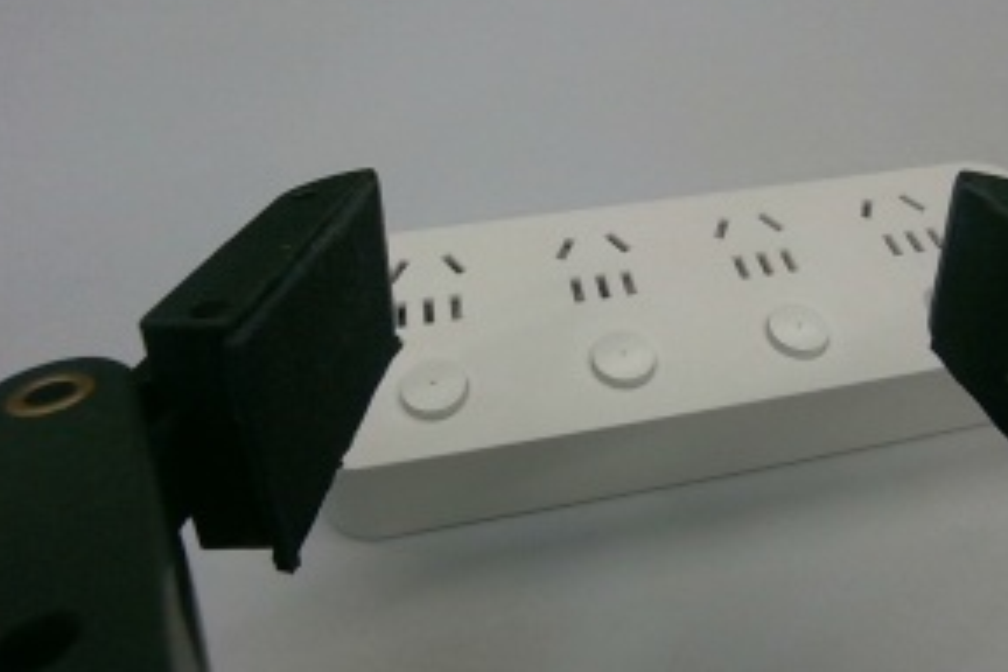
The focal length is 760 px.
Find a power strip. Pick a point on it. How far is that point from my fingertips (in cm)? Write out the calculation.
Where the fingertips would meet: pixel (646, 219), depth ≈ 10.8 cm
Power strip: pixel (670, 341), depth ≈ 17.8 cm
Ahead = object depth − fingertip depth = 17.8 − 10.8 = 7.0 cm
Right of the fingertips ≈ 0.9 cm
Down from the fingertips ≈ 2.5 cm
Distance = √(ahead² + right² + down²) = √(7.0² + 0.9² + 2.5²) = 7.5 cm
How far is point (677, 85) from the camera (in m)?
0.310
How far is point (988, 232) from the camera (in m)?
0.095
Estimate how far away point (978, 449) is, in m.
0.194
